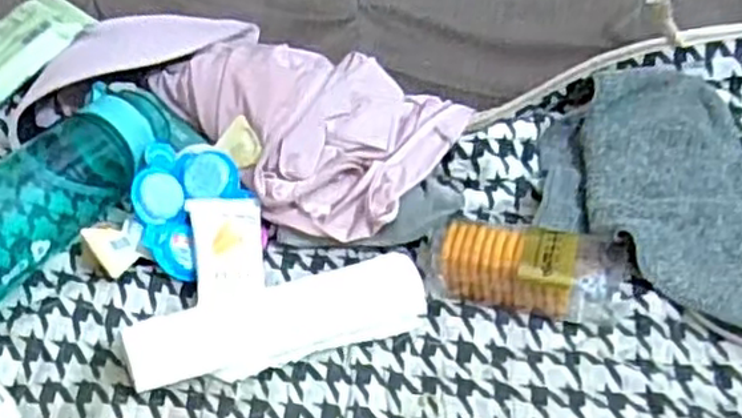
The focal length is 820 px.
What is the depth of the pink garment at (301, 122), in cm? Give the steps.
Endpoints: (148, 77), (400, 206)
Real size ≈ 21.3 cm
Apparent size = √((400 - 148)² + (206 - 77)²) = 283 px
Distance from the camera = focal length · real size / apparent size = 820 · 21.3 / 283 = 61.7 cm
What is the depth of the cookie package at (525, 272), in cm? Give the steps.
Endpoints: (420, 257), (629, 279)
Real size ≈ 13.9 cm
Apparent size = √((629 - 420)² + (279 - 257)²) = 210 px
Distance from the camera = focal length · real size / apparent size = 820 · 13.9 / 210 = 54.3 cm
